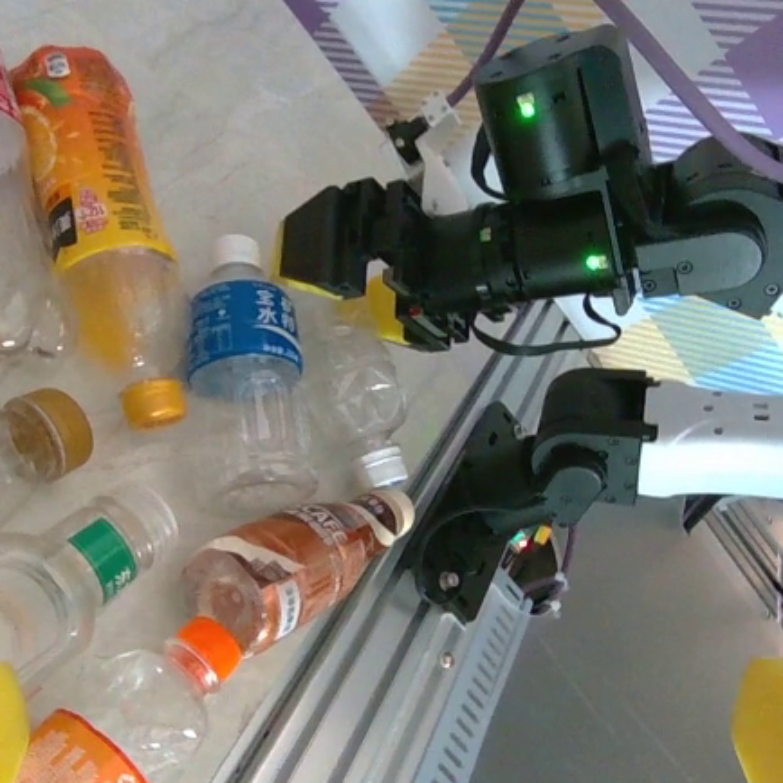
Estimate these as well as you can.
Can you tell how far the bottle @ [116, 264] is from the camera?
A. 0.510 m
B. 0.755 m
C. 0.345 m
C. 0.345 m

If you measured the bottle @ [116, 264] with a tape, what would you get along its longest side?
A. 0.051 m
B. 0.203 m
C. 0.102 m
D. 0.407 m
B. 0.203 m

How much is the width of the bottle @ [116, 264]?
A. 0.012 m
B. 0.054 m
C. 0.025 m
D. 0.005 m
B. 0.054 m

